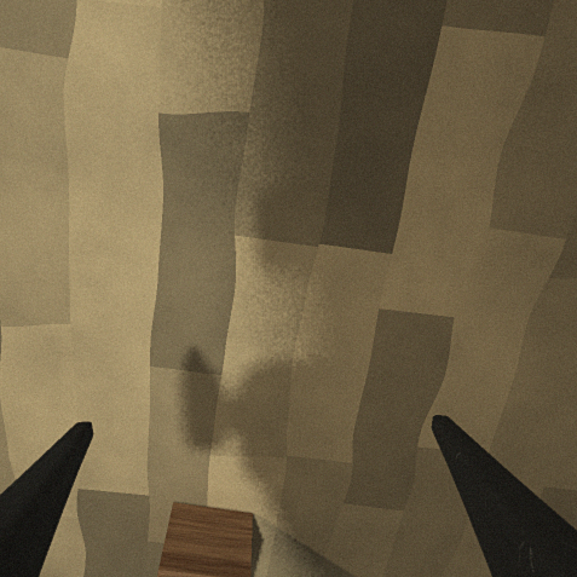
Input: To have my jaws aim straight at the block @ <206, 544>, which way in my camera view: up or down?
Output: Down.
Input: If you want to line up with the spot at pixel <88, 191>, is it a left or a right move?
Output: Left.
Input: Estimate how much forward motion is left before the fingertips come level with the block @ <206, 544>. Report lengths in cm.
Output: 7.5 centimeters.
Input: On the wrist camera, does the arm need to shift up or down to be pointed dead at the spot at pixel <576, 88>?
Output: Up.
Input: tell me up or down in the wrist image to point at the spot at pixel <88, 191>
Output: Up.
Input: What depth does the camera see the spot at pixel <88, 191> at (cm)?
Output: 19.2 centimeters.
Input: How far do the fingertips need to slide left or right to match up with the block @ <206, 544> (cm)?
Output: 2.6 centimeters left.
